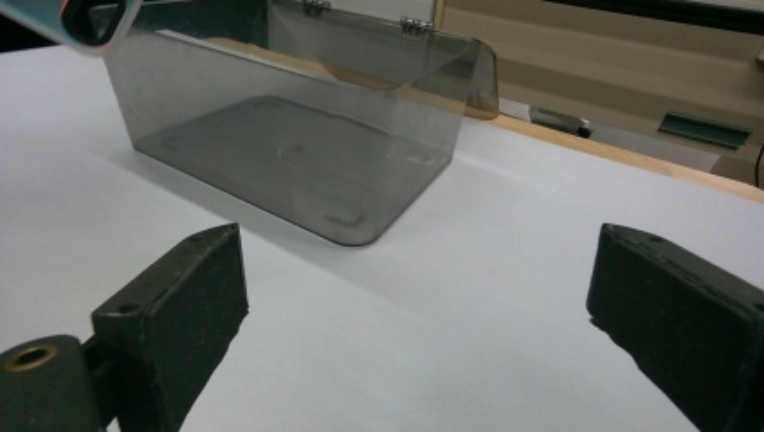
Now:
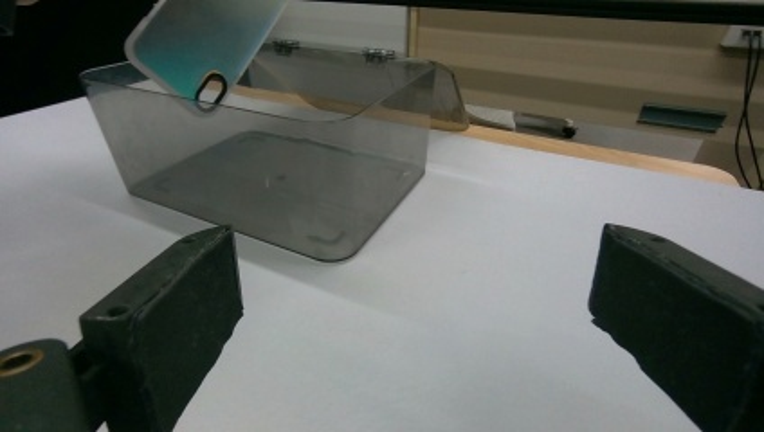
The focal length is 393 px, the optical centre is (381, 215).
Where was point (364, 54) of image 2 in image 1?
[401, 24]
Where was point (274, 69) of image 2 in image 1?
[299, 31]
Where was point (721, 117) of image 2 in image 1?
[745, 134]
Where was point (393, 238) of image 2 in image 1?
[415, 227]
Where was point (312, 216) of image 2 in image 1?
[334, 195]
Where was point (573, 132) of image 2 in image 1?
[589, 133]
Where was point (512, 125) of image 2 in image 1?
[528, 120]
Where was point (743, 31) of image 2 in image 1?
out of view
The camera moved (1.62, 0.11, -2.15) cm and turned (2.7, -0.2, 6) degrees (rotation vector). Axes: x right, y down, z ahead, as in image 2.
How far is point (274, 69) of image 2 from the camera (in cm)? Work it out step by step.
In image 1: (299, 31)
Lens distortion: small
With the camera's turn undone = (299, 31) rotated by (-2.7, 0.2, -6) degrees = (285, 62)
Shift in x = 285 − 274 = 11 px
Pixels from centre = 285 − 381 = -96 px
Depth = (focal length × move right − pixels from centre × move ahead) ÷ shift = (393 × 1.62 − (-96) × (-2.15)) ÷ 11 = (636.66 − 206.4) ÷ 11 = 430.26 ÷ 11 = 39.1 cm
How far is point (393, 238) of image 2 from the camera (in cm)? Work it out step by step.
In image 1: (415, 227)
Lens distortion: small
With the camera's turn undone = (415, 227) rotated by (-2.7, 0.2, -6) degrees = (419, 242)
Shift in x = 419 − 393 = 26 px
Pixels from centre = 419 − 381 = 38 px
Depth = (focal length × move right − pixels from centre × move ahead) ÷ shift = (393 × 1.62 − 38 × (-2.15)) ÷ 26 = (636.66 − (-81.7)) ÷ 26 = 718.36 ÷ 26 = 27.6 cm
